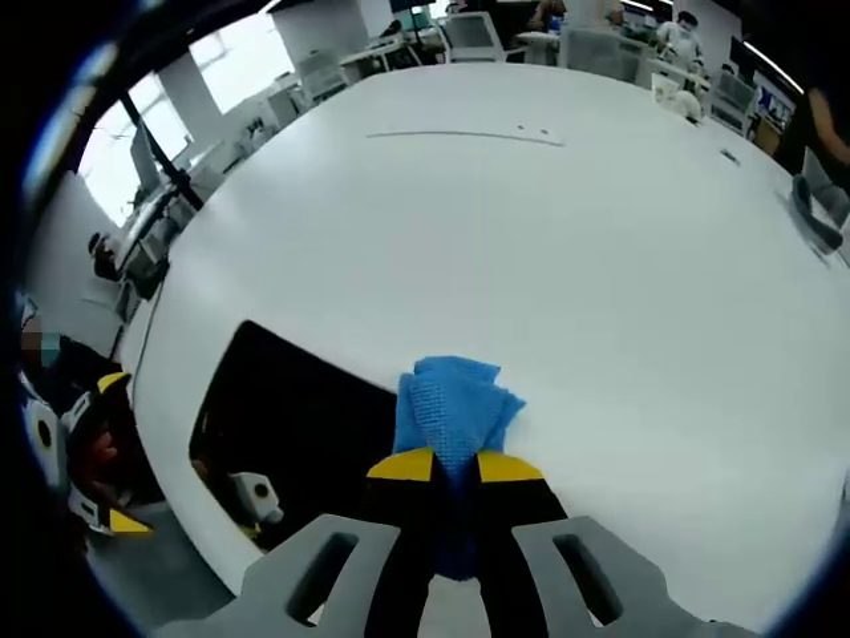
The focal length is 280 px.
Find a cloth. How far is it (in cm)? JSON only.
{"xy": [453, 411], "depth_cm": 10.3}
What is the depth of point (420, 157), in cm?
29.0
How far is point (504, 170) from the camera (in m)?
0.251
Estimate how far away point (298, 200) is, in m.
0.303
